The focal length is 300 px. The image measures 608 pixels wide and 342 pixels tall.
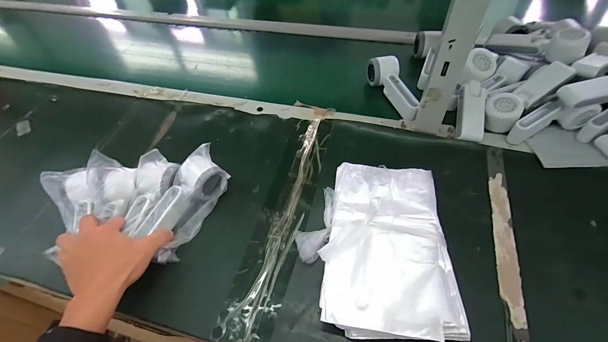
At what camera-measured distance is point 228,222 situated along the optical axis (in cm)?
46.9

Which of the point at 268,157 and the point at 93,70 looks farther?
the point at 93,70

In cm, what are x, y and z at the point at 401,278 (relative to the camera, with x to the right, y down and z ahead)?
(11.3, 12.5, 34.5)

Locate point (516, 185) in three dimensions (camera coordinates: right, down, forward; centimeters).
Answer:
(37.0, 2.6, 51.8)

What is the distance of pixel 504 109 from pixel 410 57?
29.8 centimetres

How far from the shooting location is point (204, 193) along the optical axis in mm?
465

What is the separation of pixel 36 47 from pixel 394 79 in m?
1.914

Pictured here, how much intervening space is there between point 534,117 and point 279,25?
65.4 centimetres

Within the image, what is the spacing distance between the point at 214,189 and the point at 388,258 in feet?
0.916

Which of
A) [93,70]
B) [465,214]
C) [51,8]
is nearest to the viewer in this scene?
[465,214]

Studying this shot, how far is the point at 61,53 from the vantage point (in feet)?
5.153

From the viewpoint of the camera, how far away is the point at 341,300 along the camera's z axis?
352mm

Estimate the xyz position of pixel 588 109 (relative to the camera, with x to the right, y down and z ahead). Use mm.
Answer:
(476, -103, 497)

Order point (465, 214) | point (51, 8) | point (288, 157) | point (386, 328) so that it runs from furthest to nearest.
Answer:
point (51, 8), point (288, 157), point (465, 214), point (386, 328)

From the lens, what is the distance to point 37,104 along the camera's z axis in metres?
0.669

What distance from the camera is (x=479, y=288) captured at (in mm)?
387

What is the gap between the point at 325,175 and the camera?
0.501 meters

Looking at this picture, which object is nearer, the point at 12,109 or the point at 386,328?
the point at 386,328

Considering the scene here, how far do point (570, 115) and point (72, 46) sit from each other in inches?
80.77

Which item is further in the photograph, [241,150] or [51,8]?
[51,8]

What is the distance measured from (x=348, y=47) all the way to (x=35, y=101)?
2.532ft

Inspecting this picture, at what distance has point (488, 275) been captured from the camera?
0.397 m

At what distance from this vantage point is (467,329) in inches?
12.92
